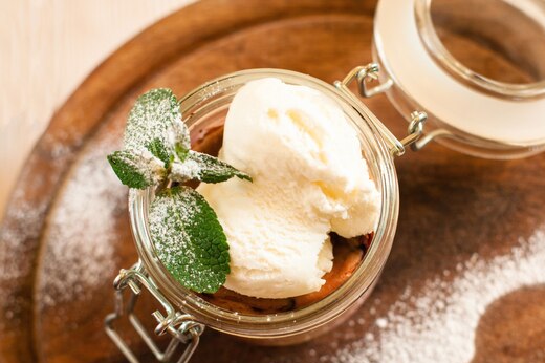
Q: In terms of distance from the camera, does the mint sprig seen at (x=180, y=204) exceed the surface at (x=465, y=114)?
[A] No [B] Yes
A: [A]
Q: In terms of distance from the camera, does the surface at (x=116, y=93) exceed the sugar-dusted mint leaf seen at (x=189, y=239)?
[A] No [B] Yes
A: [B]
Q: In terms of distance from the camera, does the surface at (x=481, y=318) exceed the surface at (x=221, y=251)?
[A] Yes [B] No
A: [A]
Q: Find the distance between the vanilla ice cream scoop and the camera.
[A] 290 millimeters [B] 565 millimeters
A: [A]
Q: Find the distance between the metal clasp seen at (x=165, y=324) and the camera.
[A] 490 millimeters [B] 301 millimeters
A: [B]
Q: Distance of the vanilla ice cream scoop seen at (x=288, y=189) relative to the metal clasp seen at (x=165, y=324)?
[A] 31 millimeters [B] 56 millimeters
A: [B]
